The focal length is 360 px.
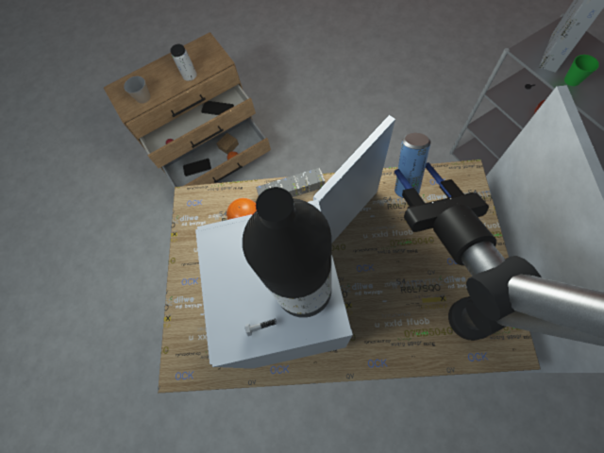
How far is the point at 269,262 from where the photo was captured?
0.325 m

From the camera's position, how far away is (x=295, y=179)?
36.88 inches

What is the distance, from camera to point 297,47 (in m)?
2.365

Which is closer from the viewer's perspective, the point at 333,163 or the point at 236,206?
the point at 236,206

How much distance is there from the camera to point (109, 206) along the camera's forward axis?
2031 mm

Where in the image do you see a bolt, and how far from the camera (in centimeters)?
[259,327], 54.1 centimeters

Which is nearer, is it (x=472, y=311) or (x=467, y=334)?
(x=472, y=311)

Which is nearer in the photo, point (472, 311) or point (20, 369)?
point (472, 311)

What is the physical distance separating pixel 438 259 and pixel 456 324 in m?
0.160

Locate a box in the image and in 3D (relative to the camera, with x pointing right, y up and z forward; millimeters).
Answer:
[297, 183], at (-11, 110, 932)

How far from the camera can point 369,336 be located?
0.817 metres

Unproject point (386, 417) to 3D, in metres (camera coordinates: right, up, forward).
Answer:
(0.358, -0.810, 1.542)

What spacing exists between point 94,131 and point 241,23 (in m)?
1.204

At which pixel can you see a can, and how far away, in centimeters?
(412, 160), 70.1 centimeters

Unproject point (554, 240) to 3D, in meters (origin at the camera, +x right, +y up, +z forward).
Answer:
(0.543, -0.029, 0.783)

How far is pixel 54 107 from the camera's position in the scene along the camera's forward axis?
7.664ft

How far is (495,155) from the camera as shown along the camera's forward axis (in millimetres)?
1700

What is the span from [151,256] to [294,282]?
1.746 metres

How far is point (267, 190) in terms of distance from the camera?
28.7cm

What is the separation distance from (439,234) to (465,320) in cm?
26.0

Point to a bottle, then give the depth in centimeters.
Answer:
(290, 251), 31.3 centimeters
